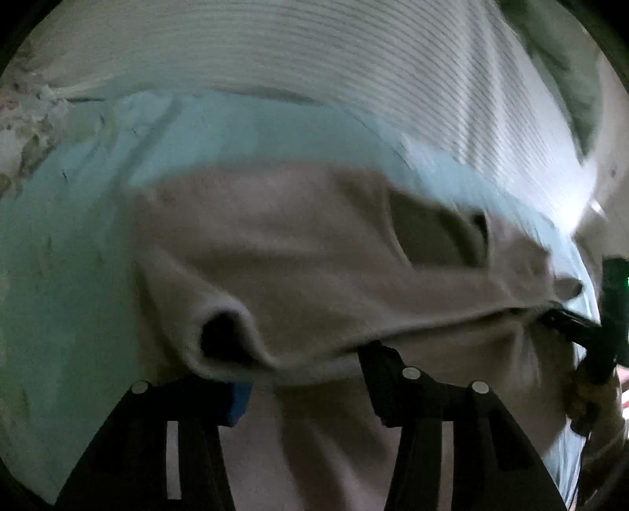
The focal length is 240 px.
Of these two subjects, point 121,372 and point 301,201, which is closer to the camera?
point 121,372

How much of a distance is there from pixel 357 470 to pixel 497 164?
17.53 inches

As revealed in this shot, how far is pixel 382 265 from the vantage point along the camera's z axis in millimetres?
155

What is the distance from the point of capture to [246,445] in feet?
0.312

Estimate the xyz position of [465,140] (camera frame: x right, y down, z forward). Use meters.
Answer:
(0.224, -0.178, 0.265)

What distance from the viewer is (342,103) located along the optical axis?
23.5 centimetres

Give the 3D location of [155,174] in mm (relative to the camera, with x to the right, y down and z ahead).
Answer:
(-126, -72, 157)

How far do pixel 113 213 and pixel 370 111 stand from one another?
283 millimetres

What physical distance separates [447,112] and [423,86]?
2.03 inches

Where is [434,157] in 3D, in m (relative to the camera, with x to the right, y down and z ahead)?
(0.170, -0.145, 0.278)

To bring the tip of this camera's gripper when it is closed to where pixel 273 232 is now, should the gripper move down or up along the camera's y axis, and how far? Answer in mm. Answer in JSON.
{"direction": "up", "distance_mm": 54}

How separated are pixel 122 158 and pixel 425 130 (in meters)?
0.346

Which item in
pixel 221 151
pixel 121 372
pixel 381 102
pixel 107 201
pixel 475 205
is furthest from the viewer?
pixel 475 205

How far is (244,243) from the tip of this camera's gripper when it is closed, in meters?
0.060

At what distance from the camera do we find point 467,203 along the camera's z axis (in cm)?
26.9

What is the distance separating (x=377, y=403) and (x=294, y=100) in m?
0.285

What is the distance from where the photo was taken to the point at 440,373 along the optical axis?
13.8 cm

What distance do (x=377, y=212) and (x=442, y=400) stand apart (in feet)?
0.471

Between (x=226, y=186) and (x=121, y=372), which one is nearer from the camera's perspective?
(x=121, y=372)

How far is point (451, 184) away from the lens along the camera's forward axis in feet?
0.888

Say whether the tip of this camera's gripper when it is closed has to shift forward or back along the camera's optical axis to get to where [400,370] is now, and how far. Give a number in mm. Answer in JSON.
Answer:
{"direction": "back", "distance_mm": 54}

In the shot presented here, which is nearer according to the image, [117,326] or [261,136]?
[117,326]

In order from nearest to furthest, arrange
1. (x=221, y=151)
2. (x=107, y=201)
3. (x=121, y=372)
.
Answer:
1. (x=121, y=372)
2. (x=107, y=201)
3. (x=221, y=151)

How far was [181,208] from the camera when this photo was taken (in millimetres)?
142

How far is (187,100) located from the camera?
0.201 metres

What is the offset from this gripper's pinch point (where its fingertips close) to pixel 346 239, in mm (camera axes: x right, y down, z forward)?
(24, -51, 28)

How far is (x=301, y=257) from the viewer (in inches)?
5.58
